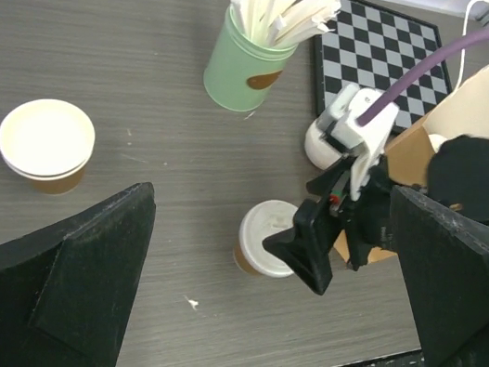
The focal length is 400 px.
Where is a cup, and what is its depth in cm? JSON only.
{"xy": [244, 69], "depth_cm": 55.1}
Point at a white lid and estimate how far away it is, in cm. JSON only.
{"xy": [47, 130], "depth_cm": 41.7}
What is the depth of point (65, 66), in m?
0.57
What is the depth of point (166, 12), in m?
0.68
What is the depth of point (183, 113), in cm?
60.5
